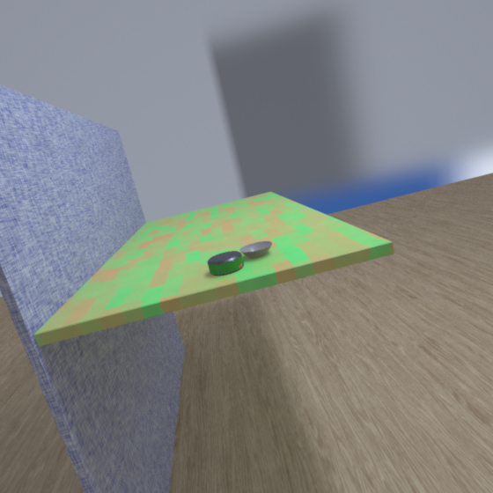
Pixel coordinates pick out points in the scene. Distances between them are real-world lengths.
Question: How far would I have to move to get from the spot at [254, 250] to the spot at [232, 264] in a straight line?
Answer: about 143 millimetres

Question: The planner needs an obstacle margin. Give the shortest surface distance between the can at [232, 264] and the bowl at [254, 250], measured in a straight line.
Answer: about 17 millimetres

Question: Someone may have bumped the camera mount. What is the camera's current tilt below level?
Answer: about 14°

